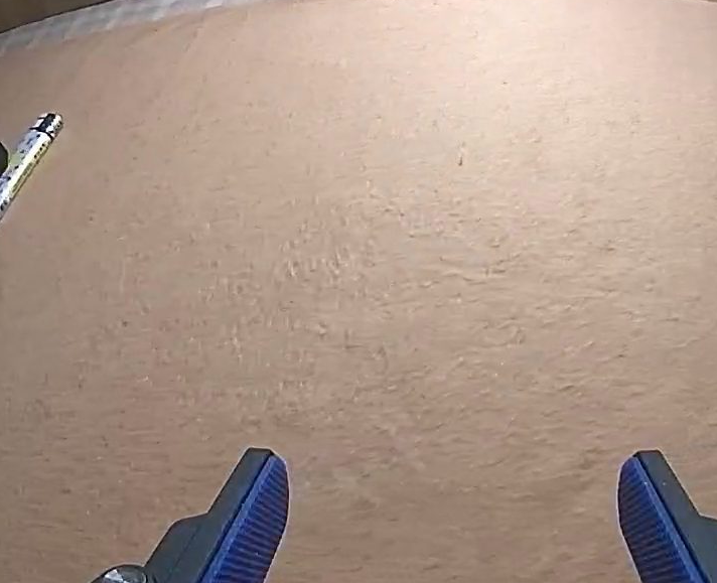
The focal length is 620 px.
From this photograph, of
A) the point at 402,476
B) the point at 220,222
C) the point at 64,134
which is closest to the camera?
the point at 402,476

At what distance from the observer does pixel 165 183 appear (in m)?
0.307

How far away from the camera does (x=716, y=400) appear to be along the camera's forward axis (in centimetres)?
18.7

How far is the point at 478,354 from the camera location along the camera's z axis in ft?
0.718

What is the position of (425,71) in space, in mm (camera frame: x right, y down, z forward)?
(32, -113, 307)

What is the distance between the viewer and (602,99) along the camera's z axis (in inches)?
10.67

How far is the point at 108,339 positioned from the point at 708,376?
24.5 centimetres

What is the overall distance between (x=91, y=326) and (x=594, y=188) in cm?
23.1

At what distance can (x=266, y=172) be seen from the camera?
0.959 feet

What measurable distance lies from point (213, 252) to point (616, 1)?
10.33 inches

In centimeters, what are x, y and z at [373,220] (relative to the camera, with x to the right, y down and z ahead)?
(0.6, -3.0, 26.2)

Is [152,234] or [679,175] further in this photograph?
[152,234]

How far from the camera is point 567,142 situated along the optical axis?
26.2 centimetres

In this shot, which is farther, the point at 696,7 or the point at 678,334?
the point at 696,7

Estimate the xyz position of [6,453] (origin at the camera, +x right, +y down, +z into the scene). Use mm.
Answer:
(-163, 71, 245)

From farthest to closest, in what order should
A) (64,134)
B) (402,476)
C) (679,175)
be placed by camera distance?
(64,134) > (679,175) > (402,476)

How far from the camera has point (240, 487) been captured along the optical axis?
101mm

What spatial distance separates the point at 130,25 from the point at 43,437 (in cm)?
31.5

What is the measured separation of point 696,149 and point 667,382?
0.117 meters

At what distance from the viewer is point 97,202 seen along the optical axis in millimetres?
314

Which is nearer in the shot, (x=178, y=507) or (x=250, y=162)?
(x=178, y=507)

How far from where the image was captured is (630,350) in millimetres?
204
